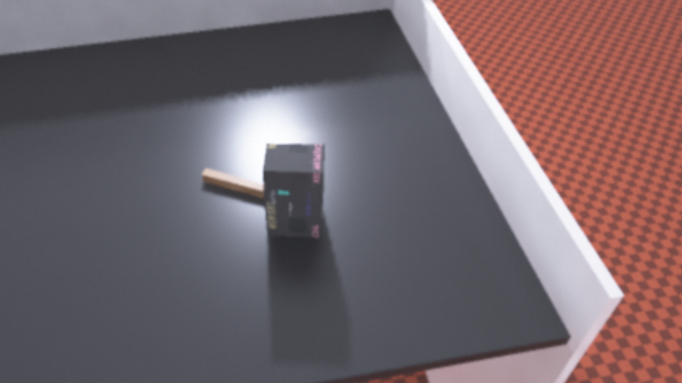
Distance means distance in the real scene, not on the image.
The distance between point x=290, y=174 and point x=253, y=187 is 196 mm.
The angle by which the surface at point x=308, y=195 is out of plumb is 0°.
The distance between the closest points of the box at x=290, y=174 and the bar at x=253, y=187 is 23 mm.
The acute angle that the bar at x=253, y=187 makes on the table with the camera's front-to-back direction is 75°.
